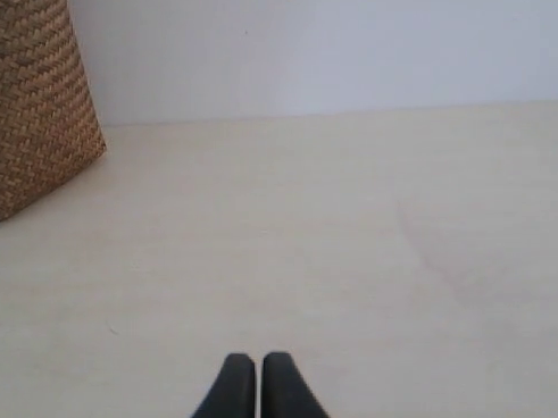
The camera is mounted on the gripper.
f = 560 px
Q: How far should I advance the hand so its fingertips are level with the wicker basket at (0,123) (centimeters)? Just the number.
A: 36.8
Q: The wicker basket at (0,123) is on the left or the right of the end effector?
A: left
